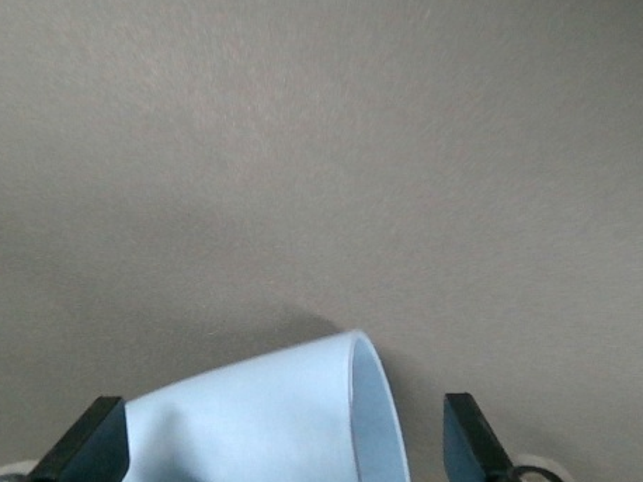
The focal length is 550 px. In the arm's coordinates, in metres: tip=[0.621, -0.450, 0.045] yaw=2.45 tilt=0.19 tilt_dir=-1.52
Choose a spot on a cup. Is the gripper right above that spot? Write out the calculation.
Cup: at (247, 464)
Spot straight below the gripper: (287, 431)
Error right in the picture ≈ -0.007 m
Error up in the picture ≈ -0.002 m
Picture right, in the arm's axes = (cos(yaw), sin(yaw)) = (cos(2.45), sin(2.45)) = (-0.770, 0.638)
Picture up, in the arm's axes = (-sin(yaw), cos(yaw)) = (-0.638, -0.770)
Move = error right × picture right + error up × picture up = -0.007 × (-0.770, 0.638) + (-0.002) × (-0.638, -0.770) = (0.007, -0.003) m
New position = tip + move = (0.621, -0.450) + (0.007, -0.003) = (0.628, -0.453) m
Distance to move = √(0.007² + (-0.003)²) = 0.008 m
Lined up (within 0.02 m)? 0.008 < 0.02, so yes
